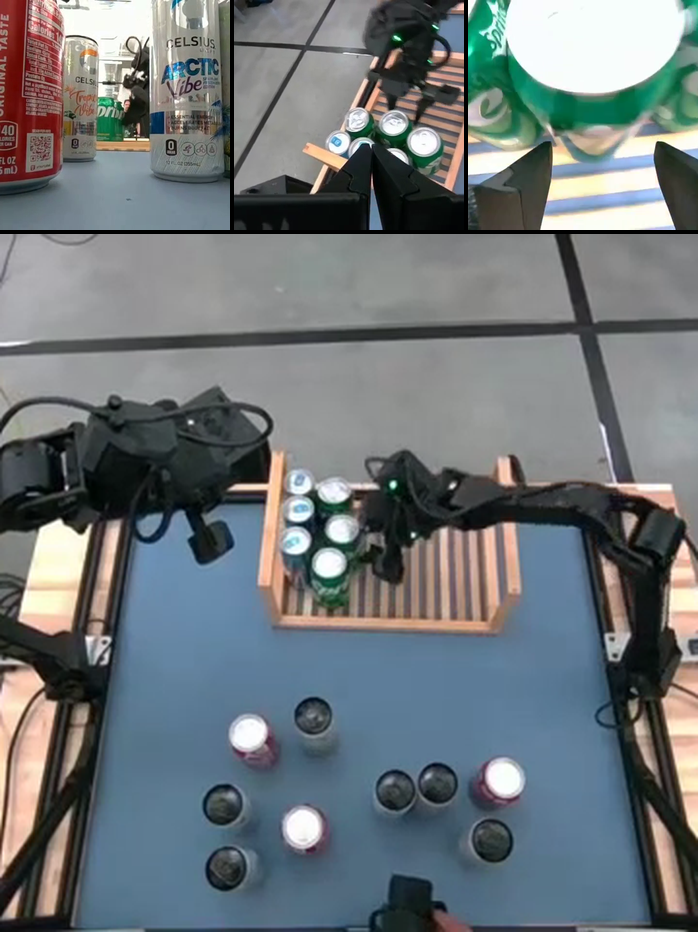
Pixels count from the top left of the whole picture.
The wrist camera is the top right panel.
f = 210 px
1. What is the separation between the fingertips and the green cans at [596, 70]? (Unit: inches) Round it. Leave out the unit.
2
